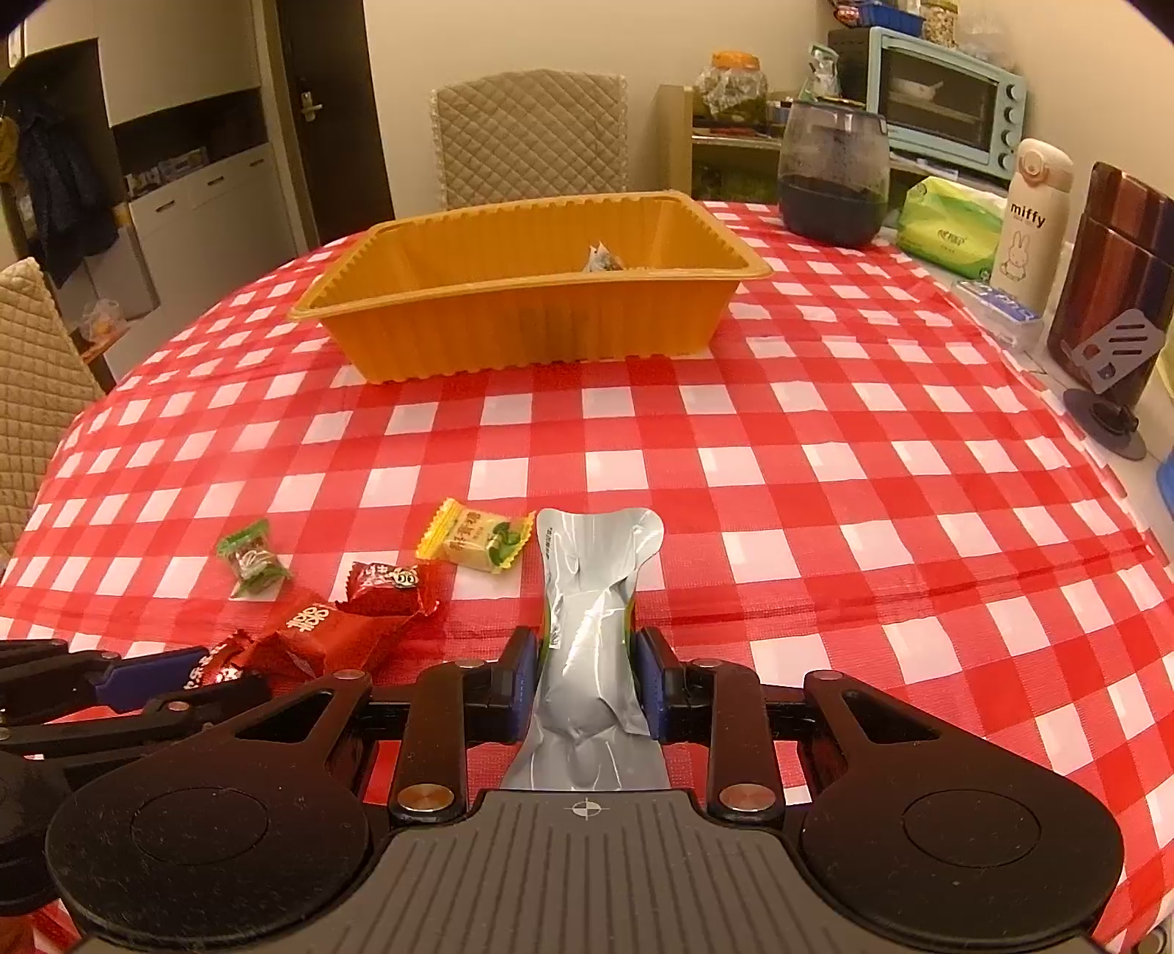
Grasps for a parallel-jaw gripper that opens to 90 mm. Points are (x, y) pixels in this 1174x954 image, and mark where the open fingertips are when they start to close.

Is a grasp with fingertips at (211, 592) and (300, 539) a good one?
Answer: Yes

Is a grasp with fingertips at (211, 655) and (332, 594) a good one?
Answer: No

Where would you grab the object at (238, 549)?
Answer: [[219, 593], [298, 530]]

